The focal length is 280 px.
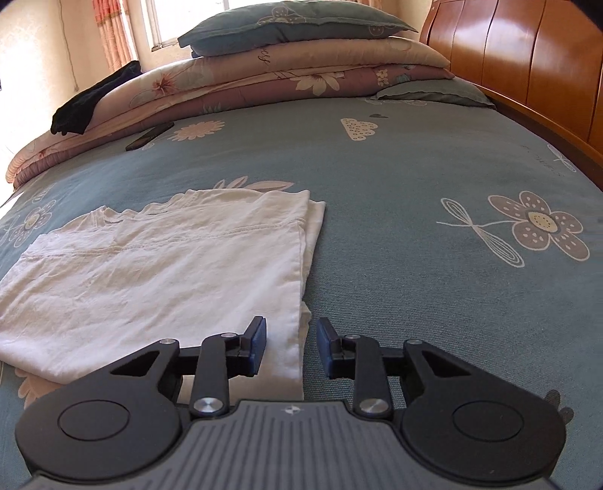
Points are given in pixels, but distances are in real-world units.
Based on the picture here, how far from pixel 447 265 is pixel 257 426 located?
0.233 metres

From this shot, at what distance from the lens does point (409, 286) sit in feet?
0.711

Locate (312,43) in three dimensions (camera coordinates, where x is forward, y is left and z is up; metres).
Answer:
(0.649, -0.061, 0.638)

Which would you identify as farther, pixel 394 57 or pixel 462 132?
pixel 394 57

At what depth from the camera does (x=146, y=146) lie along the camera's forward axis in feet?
2.004

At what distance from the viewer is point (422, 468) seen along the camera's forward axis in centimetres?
3.4

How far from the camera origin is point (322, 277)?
235 millimetres

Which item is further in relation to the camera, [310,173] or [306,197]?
[310,173]

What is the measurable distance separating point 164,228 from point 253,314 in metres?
0.190

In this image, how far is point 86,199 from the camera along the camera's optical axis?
17.45 inches

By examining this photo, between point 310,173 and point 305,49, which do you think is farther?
point 305,49

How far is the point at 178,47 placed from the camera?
68.77 inches

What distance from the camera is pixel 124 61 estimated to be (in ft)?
5.381

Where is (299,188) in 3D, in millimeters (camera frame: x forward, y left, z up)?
(344, -9, 88)

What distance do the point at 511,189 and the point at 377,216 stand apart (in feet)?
0.779

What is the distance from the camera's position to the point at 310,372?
0.175m

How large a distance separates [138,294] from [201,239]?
0.088 m
